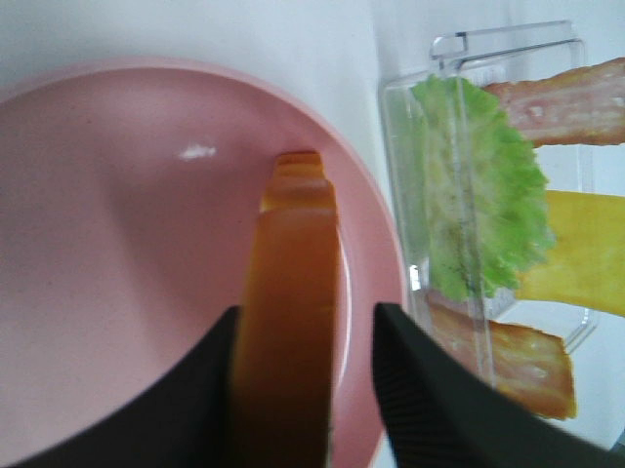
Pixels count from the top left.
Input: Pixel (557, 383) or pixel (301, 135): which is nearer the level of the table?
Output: pixel (301, 135)
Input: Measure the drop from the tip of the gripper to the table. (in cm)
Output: roughly 8.4cm
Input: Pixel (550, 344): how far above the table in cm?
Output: roughly 7.9cm
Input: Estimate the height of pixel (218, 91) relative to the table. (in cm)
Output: roughly 2.4cm
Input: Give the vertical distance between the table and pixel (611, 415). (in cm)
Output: roughly 0.0cm
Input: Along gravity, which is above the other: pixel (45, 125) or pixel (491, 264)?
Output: pixel (491, 264)
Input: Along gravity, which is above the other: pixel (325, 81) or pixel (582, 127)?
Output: pixel (582, 127)
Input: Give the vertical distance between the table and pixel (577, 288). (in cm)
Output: roughly 4.3cm
